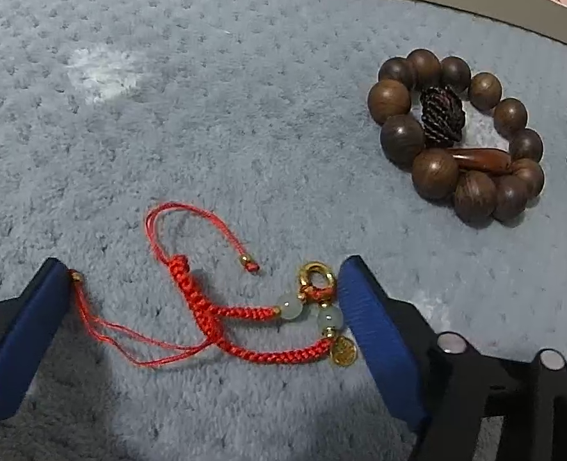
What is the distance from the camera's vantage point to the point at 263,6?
7.59 inches

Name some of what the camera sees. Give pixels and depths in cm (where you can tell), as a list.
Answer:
- grey blanket [10, 72]: 13.9 cm
- red cord bracelet [234, 322]

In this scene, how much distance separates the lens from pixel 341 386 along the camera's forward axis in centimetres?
11.3

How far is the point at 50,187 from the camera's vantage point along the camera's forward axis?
0.120 meters

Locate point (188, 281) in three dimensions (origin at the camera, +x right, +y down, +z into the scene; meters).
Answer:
(-0.027, 0.015, 0.113)

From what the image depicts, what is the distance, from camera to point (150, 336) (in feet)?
0.351

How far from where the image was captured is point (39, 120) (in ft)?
0.428

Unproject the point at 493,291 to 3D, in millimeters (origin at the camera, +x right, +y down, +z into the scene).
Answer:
(84, 27, 140)

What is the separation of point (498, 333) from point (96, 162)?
163 mm

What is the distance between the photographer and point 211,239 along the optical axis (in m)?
0.126

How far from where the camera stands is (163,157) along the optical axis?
0.136 m

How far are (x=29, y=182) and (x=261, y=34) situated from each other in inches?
5.15

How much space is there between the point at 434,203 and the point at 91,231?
129mm

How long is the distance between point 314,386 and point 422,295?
1.98 inches

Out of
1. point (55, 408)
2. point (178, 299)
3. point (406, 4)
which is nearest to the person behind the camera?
point (55, 408)

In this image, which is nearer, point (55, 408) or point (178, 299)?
point (55, 408)

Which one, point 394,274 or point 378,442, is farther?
point 394,274

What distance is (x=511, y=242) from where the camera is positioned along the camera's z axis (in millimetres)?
152
